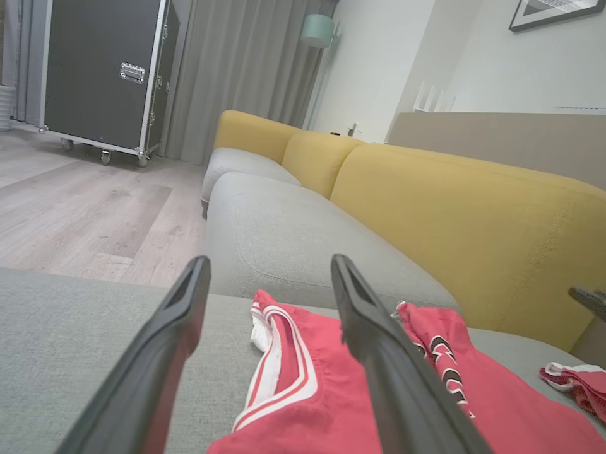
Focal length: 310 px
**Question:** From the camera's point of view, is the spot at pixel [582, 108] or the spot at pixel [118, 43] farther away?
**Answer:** spot at pixel [118, 43]

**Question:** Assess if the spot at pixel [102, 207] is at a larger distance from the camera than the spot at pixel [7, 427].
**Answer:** yes

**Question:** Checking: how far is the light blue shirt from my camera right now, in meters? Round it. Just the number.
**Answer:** light blue shirt not visible

